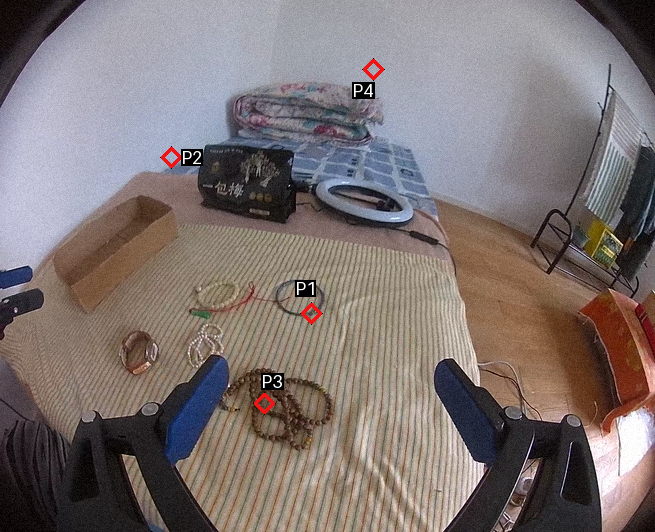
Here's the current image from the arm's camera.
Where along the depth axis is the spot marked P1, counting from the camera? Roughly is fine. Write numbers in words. Three hundred forty-nine millimetres.
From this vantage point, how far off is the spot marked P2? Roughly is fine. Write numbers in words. Seven hundred seventy-four millimetres.
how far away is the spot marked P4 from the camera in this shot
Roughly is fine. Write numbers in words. One thousand one hundred eighteen millimetres.
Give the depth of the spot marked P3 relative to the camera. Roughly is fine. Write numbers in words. Two hundred fifty-four millimetres.
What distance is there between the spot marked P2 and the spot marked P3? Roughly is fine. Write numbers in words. One thousand one millimetres.
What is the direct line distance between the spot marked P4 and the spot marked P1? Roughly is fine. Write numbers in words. One thousand five hundred ninety-seven millimetres.
